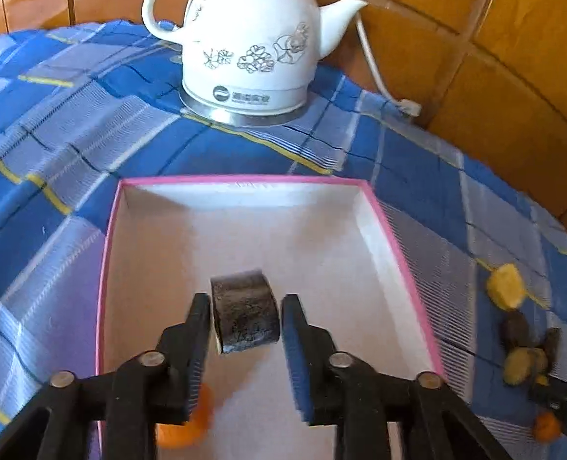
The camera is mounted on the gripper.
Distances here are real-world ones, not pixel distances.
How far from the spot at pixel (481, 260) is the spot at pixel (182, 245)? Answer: 0.30 metres
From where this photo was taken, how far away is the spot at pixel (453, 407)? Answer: 0.06 metres
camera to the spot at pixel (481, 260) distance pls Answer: 0.27 metres
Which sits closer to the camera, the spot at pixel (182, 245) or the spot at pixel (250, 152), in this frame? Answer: The spot at pixel (182, 245)
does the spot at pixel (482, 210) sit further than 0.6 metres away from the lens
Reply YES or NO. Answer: NO
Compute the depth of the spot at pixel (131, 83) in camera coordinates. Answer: 0.29 metres
